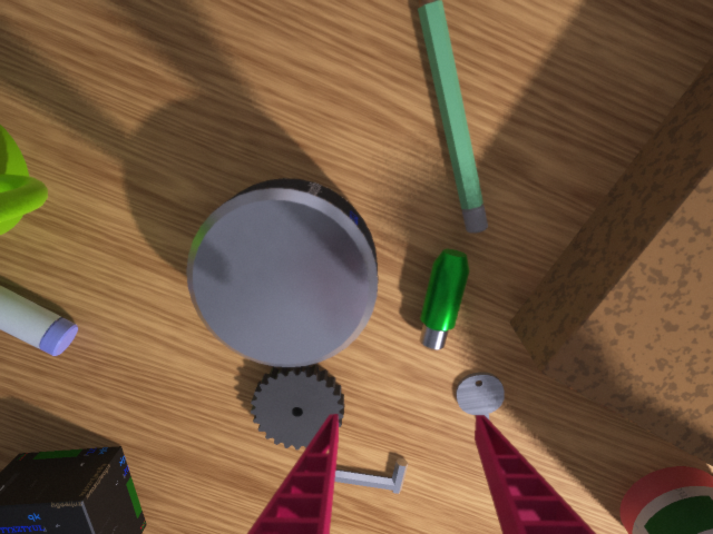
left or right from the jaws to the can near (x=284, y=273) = left
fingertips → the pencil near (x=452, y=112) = 131 mm
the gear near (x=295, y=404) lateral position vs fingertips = 54 mm left
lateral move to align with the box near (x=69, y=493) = 170 mm left
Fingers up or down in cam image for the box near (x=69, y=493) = down
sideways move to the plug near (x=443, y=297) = 21 mm right
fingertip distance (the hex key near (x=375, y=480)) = 120 mm
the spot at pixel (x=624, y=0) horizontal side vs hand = right
